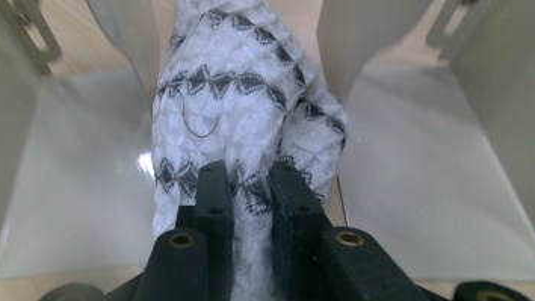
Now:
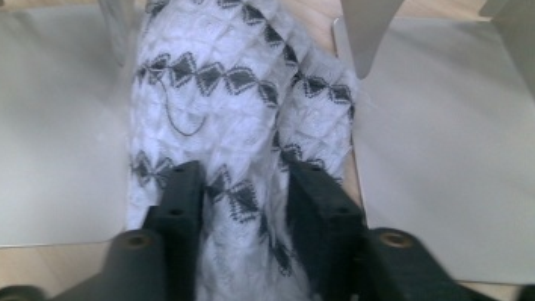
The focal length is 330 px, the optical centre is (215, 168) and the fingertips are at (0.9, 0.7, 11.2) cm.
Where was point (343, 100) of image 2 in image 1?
[338, 130]
